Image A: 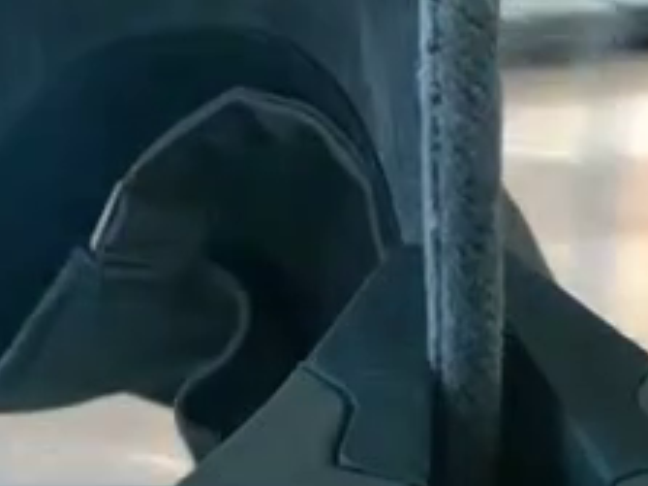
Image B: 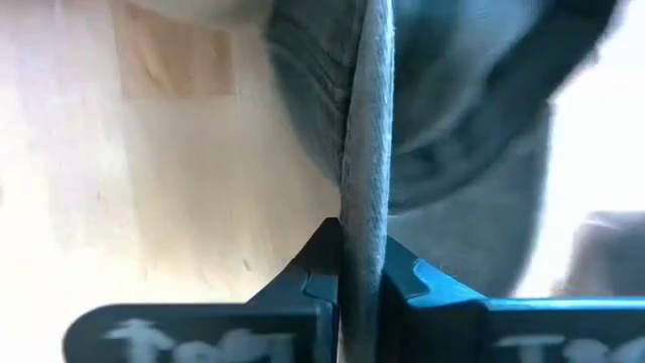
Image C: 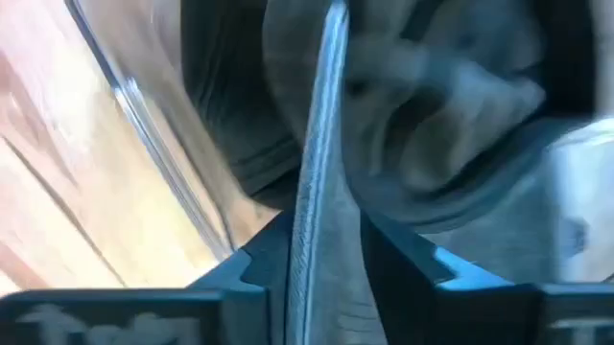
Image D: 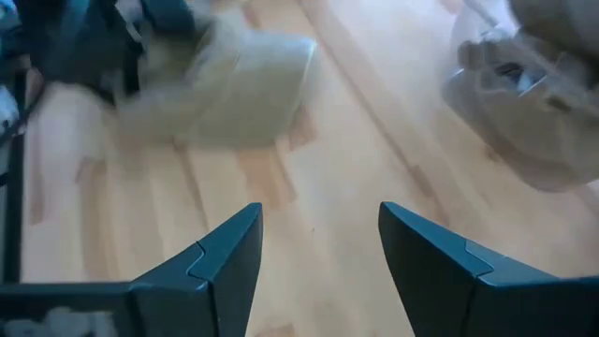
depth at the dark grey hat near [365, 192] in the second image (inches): 3.2
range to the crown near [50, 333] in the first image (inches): 7.5
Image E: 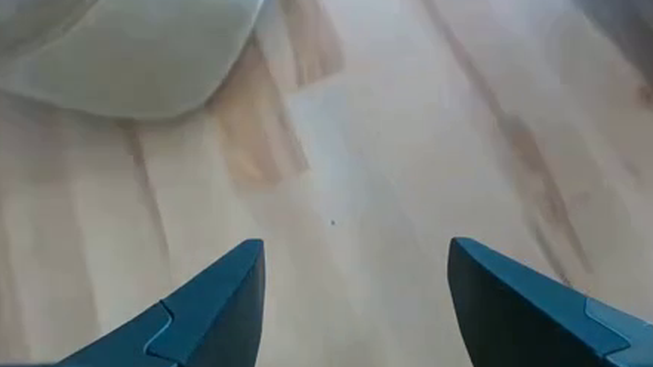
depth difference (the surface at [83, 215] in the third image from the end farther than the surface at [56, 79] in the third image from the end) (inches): 1.0
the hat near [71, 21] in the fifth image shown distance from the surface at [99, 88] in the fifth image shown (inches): 1.6
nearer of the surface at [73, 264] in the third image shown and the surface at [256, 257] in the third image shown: surface at [256, 257] in the third image shown
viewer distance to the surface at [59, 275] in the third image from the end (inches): 7.6
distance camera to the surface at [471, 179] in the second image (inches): 7.3
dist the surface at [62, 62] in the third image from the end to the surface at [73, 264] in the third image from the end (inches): 4.8
